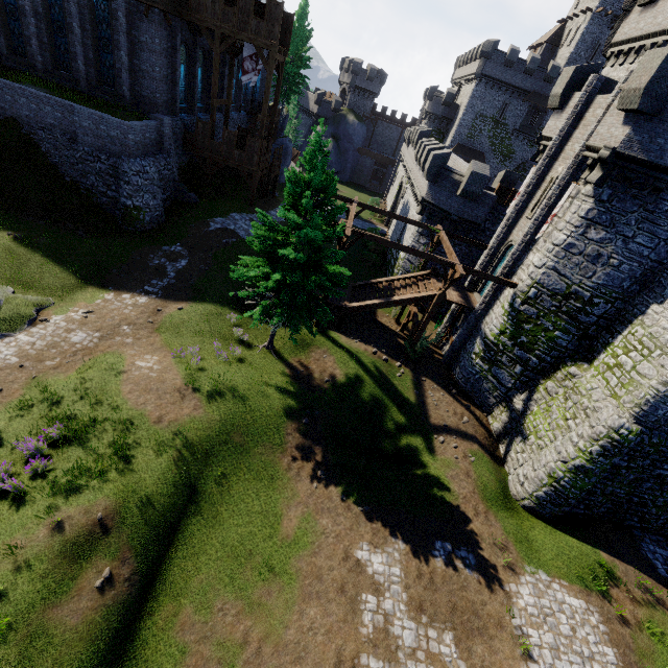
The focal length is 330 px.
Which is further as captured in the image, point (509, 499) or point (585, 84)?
point (585, 84)

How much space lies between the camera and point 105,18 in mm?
21312

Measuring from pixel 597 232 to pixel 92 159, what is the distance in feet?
94.5

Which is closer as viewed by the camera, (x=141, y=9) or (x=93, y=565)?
(x=93, y=565)

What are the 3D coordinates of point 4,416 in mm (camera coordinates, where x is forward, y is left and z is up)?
(12547, 12370, -3117)

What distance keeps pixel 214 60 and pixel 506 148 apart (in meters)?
45.4

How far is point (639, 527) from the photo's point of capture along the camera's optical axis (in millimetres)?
15336

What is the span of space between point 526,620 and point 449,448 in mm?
6747

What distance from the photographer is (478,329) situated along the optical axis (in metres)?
20.7

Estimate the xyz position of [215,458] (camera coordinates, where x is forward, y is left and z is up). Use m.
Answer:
(13.27, 4.71, -4.96)

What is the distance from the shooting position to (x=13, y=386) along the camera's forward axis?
13.7 m

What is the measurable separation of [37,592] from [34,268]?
56.6 ft

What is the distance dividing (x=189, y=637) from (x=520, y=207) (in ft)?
79.1

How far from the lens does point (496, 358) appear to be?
19172 mm

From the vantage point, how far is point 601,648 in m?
11.4

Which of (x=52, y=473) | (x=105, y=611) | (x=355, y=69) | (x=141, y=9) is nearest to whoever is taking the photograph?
(x=105, y=611)

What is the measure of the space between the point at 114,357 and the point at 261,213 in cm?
992

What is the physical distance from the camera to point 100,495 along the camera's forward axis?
10.4 m

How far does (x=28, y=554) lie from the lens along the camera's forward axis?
8.88m

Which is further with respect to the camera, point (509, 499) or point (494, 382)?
point (494, 382)

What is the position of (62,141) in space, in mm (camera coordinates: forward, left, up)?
(21312, 17350, 12288)

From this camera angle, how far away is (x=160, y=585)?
32.9ft

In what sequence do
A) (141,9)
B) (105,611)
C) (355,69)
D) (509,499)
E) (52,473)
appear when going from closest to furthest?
1. (105,611)
2. (52,473)
3. (509,499)
4. (141,9)
5. (355,69)
